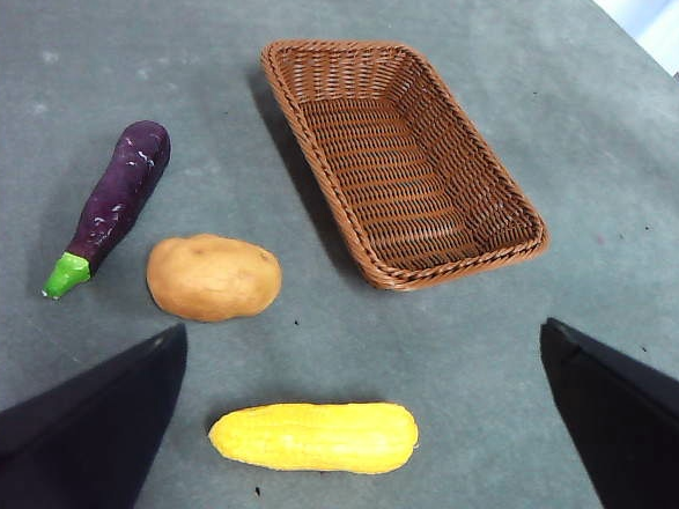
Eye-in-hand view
Treated as a south-up map, would the eggplant lie to the south of the corn cob?
yes
If the photo were cut vertically halfway between the potato and the eggplant, would the potato be on the right or left piece?
right
Trimming the image upward from its lower edge, which of the potato or the corn cob is the last to be trimmed off?
the potato
Suppose the eggplant leans over sideways onto the corn cob. Which side of the eggplant should be propped, right or left, camera's view?
right
For the potato to be kept by the crop, which half of the frame should be trimmed off, right or left?
right
